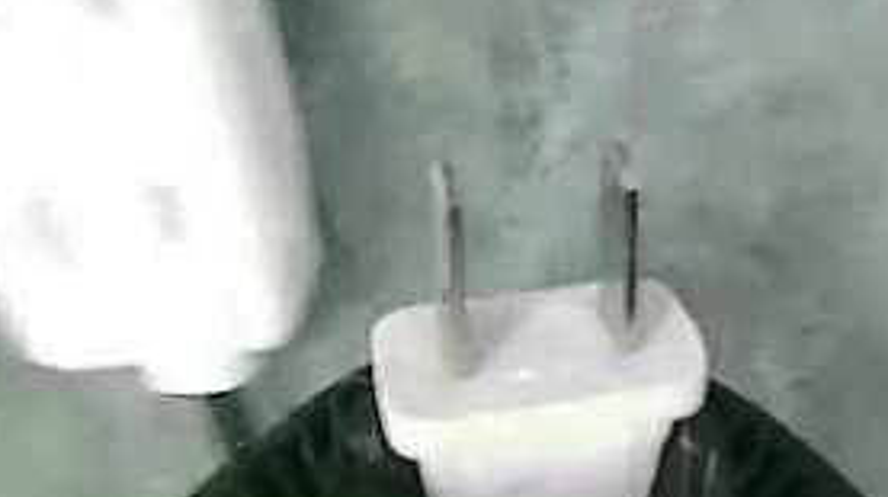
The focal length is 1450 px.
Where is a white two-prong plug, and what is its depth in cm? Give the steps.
Location: (536, 408)
Edge pixels: (424, 478), (707, 366)
Apparent size = sqrt((707 - 424)^2 + (478 - 366)^2) = 304 px
Physical size: about 2.5 cm
Depth = focal length * physical size / apparent size = 1450 * 2.5 / 304 = 11.9 cm
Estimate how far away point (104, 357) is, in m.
0.16
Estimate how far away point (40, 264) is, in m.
0.15
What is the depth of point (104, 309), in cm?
15.6
